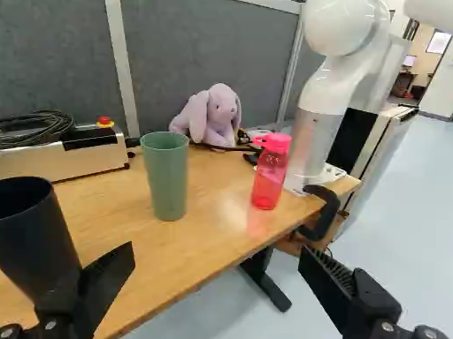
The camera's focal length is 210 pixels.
Sorting items by how far they are from the camera, closest first, does the lilac plush rabbit come after the green cup at <167, 175>?
Yes

If the black cup at <20, 236> is nudged a bit to the left in the camera view, does the horizontal gap between it and the lilac plush rabbit shrink?
No

A puck slides from the black cup at <20, 236> horizontally toward the right border of the image. Will it go over the image's central vertical line?
Yes

Would the camera flash's light be stronger by the time it reached the green cup at <167, 175> than at the lilac plush rabbit?
Yes

If a line-scan sensor read this frame column by column starting from the right edge, which would it capture first, the partition or the pink bottle at <269, 175>?
The pink bottle

Suppose the partition gets packed so it sits right over the lilac plush rabbit. In the photo, does the partition move left or right?
Right

